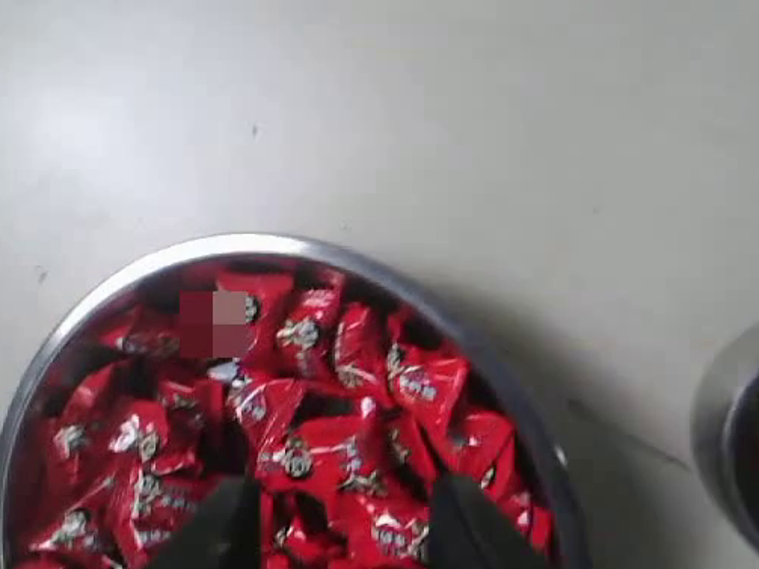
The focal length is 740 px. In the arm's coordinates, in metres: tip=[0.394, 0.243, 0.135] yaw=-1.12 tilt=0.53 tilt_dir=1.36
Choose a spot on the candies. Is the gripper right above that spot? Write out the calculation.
Candies: at (320, 438)
Going straight down, the gripper lands at: (507, 419)
Gap right in the picture ≈ -0.065 m
Gap up in the picture ≈ -0.012 m
Picture right, in the arm's axes = (cos(yaw), sin(yaw)) = (cos(-1.12), sin(-1.12)) = (0.436, -0.900)
Picture up, in the arm's axes = (-sin(yaw), cos(yaw)) = (0.900, 0.436)
Move = gap right · picture right + gap up · picture up = -0.065 · (0.436, -0.900) + (-0.012) · (0.900, 0.436) = (-0.039, 0.053) m
New position = tip + move = (0.394, 0.243) + (-0.039, 0.053) = (0.355, 0.296) m
Length of the move = √((-0.039)² + 0.053²) = 0.066 m
Lined up (within 0.02 m)? 0.066 ≥ 0.02, so no
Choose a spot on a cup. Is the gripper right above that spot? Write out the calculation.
Cup: at (750, 453)
Going straight down, the gripper lands at: (507, 419)
Gap right in the picture ≈ 0.063 m
Gap up in the picture ≈ 0.005 m (measured parallel to the ground, though from here the point appears below the landing spot)
Picture right, in the arm's axes = (cos(yaw), sin(yaw)) = (cos(-1.12), sin(-1.12)) = (0.436, -0.900)
Picture up, in the arm's axes = (-sin(yaw), cos(yaw)) = (0.900, 0.436)
Move = gap right · picture right + gap up · picture up = 0.063 · (0.436, -0.900) + 0.005 · (0.900, 0.436) = (0.032, -0.055) m
New position = tip + move = (0.394, 0.243) + (0.032, -0.055) = (0.426, 0.188) m
Length of the move = √(0.032² + (-0.055)²) = 0.064 m
Lined up (within 0.02 m)? 0.064 ≥ 0.02, so no
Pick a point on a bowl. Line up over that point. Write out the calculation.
Bowl: at (230, 243)
Going straight down, the gripper lands at: (507, 419)
Gap right in the picture ≈ -0.096 m
Gap up in the picture ≈ 0.056 m
Picture right, in the arm's axes = (cos(yaw), sin(yaw)) = (cos(-1.12), sin(-1.12)) = (0.436, -0.900)
Picture up, in the arm's axes = (-sin(yaw), cos(yaw)) = (0.900, 0.436)
Move = gap right · picture right + gap up · picture up = -0.096 · (0.436, -0.900) + 0.056 · (0.900, 0.436) = (0.009, 0.111) m
New position = tip + move = (0.394, 0.243) + (0.009, 0.111) = (0.403, 0.354) m
Length of the move = √(0.009² + 0.111²) = 0.111 m
Lined up before moving (within 0.02 m)? 0.111 ≥ 0.02, so no
